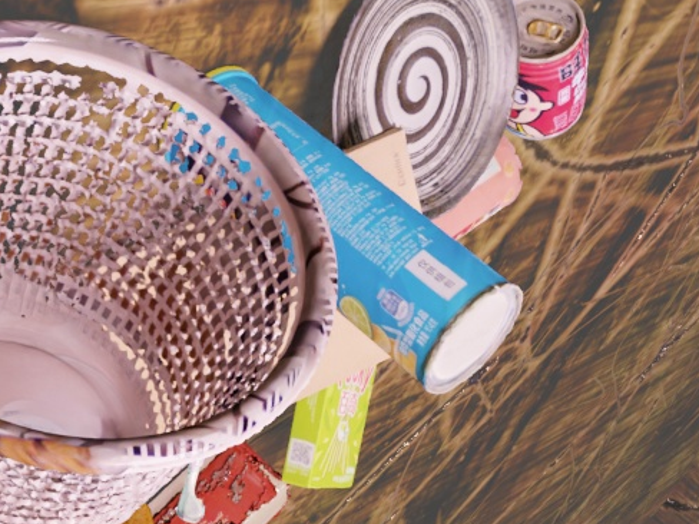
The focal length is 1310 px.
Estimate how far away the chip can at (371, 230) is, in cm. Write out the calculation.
Opposite edges: (211, 77), (515, 319)
Physical size across the line of sight ≈ 20.8 cm
Size in pixels = √((515 - 211)² + (319 - 77)²) = 389 px
Distance from the camera = focal length × physical size / size in pixels = 1310 × 20.8 / 389 = 70.0 cm
